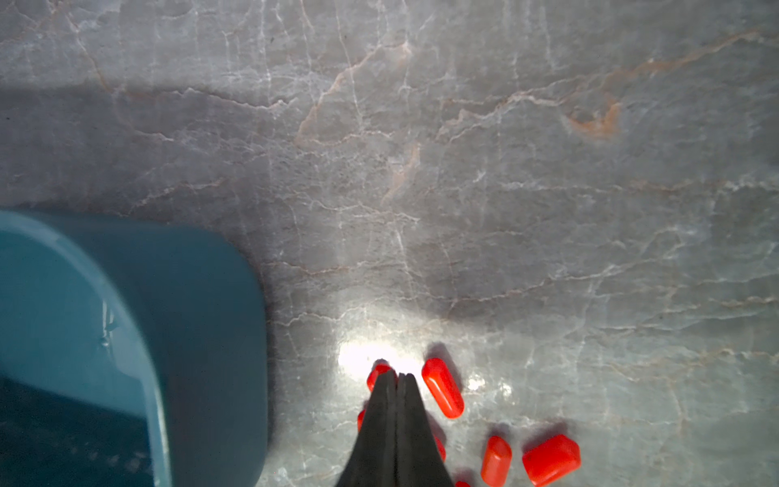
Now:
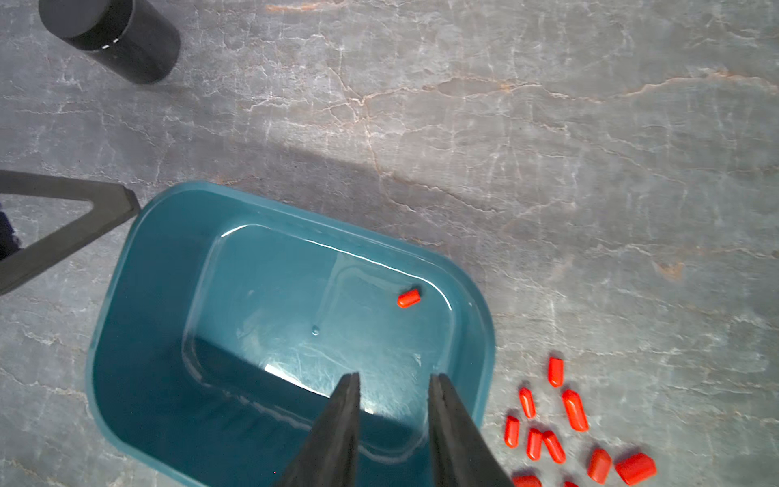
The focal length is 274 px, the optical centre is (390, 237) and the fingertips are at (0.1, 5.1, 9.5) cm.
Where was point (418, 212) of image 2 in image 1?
[177, 140]
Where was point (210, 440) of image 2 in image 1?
out of view
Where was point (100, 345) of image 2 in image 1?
out of view
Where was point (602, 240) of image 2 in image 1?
[465, 102]
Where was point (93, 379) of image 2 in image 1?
out of view
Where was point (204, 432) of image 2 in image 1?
out of view
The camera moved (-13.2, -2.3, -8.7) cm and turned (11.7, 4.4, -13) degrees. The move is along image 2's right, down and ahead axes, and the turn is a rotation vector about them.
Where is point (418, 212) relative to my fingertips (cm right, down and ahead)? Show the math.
Same point in image 1: (177, 140)
Lens distortion: small
Corrected for the turn = (177, 140) rotated by (-11.7, -4.4, 13) degrees = (179, 149)
Parallax in x = 179 - 418 = -239 px
Pixels from centre = 179 - 390 = -211 px
Depth = (focal length * move right - pixels from centre * move ahead) / parallax = (274 * (-13.2) - (-211) * (-8.7)) / (-239) = (-3616.8 - 1835.7) / (-239) = -5452.5 / (-239) = 22.8 cm
Right of the camera: about 2.3 cm
Down from the camera: about -1.9 cm
Offset = (right, down, depth) - fingertips = (2.3, -1.9, 22.8) - (0.1, 5.1, 9.5) = (2.2, -7.0, 13.3) cm
Between the fingers? no
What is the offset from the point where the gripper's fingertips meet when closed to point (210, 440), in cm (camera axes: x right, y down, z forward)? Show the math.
Same point in image 1: out of view, so can't triangulate
Estimated depth: about 18.7 cm
Right of the camera: about -12.4 cm
Down from the camera: about 13.0 cm
Offset = (right, down, depth) - fingertips = (-12.4, 13.0, 18.7) - (0.1, 5.1, 9.5) = (-12.5, 7.9, 9.2) cm
Between the fingers? no
